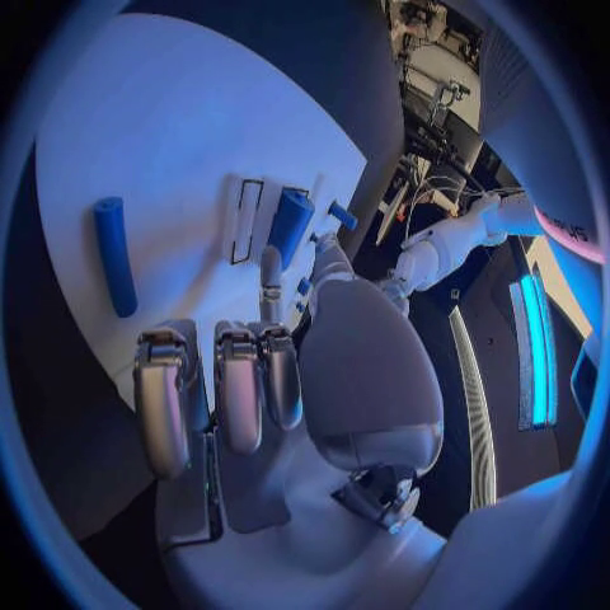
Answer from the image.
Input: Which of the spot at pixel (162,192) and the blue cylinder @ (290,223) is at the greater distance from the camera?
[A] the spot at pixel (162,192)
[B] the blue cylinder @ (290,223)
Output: B
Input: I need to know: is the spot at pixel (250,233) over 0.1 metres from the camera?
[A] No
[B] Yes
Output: B
